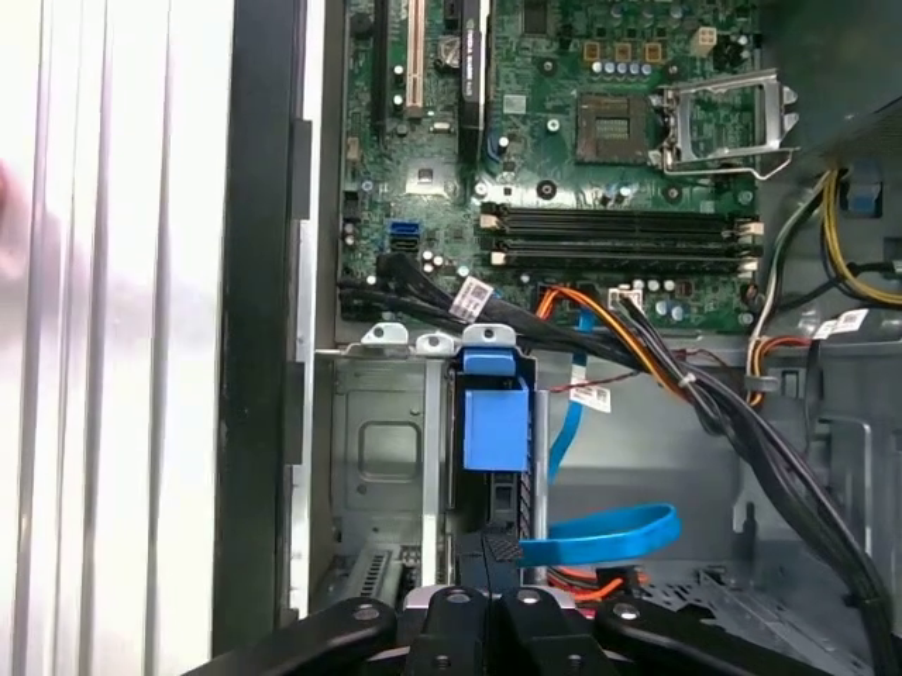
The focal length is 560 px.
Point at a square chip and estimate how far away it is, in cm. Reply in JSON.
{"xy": [612, 134], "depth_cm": 33.0}
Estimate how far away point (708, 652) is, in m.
0.098
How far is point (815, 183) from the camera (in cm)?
33.0
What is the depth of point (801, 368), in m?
0.280
